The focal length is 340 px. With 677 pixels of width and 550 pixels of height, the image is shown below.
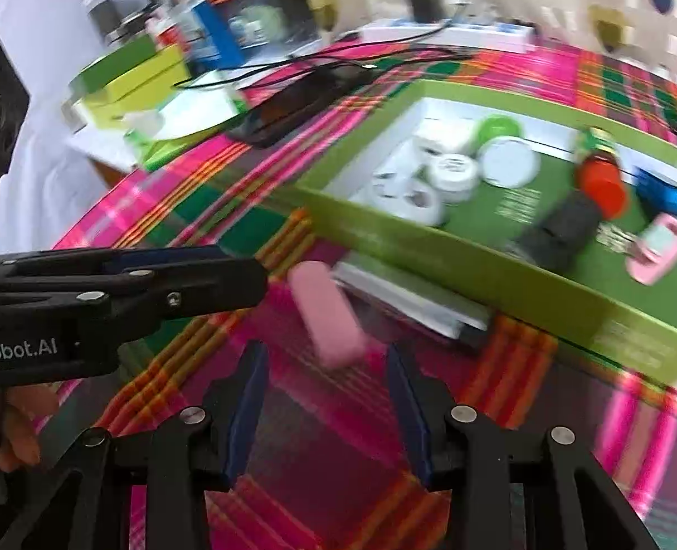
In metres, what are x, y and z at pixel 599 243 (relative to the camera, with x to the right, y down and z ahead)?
(0.136, -0.015, 0.140)

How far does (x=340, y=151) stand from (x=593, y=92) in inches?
11.42

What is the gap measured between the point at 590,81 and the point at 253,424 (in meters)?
0.428

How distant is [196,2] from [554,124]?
0.576 m

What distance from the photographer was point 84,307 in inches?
2.37

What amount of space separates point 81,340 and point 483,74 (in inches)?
14.78

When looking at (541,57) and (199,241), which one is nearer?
(199,241)

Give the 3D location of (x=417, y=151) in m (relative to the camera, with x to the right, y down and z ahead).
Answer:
(0.051, -0.078, 0.205)

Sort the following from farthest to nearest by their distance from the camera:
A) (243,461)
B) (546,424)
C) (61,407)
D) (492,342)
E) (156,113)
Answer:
(156,113) > (61,407) > (492,342) > (546,424) > (243,461)

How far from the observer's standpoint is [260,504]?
10.8 cm

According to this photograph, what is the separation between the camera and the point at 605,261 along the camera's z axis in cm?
13.3

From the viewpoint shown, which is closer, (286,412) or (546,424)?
(546,424)

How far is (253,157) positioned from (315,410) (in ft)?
0.705

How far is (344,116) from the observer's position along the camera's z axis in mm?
277

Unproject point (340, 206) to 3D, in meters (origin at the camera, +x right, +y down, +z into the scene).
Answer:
(0.001, -0.031, 0.152)

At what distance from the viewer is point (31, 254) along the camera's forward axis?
10.9 cm

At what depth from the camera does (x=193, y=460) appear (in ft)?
0.213

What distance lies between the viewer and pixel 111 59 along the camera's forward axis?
36.9cm

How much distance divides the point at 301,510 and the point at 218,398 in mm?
60

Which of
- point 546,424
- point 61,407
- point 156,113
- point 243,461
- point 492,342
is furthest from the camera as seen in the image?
point 156,113

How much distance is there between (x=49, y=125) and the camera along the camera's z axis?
2.185ft

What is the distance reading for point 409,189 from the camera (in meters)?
0.161

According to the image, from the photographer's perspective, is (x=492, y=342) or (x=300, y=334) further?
(x=300, y=334)
